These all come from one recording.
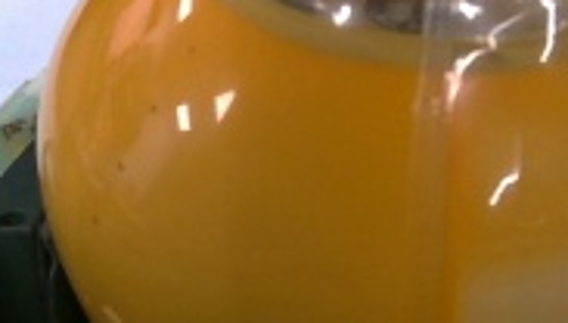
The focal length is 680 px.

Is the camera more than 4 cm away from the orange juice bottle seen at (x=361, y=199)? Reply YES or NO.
YES

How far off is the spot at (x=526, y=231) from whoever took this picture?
Maybe 6 cm.

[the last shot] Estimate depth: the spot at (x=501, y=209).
6 cm from the camera.

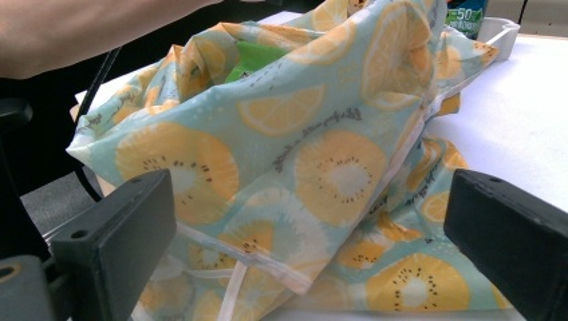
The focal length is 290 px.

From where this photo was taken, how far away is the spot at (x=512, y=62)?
The depth is 34 cm.

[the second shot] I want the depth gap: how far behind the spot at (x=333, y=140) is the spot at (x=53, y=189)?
Estimated 139 cm.

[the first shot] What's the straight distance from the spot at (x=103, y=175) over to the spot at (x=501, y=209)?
That's roughly 4 cm.

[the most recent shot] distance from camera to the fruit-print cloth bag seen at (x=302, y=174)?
Looks like 12 cm.

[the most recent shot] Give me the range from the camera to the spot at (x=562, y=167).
It's roughly 21 cm from the lens.

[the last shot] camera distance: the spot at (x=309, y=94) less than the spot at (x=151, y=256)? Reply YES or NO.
NO

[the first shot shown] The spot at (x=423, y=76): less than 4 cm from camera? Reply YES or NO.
NO

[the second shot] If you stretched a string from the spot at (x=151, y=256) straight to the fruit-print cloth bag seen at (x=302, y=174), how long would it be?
That's roughly 6 cm.

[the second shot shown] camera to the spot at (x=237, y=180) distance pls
It's about 11 cm away.

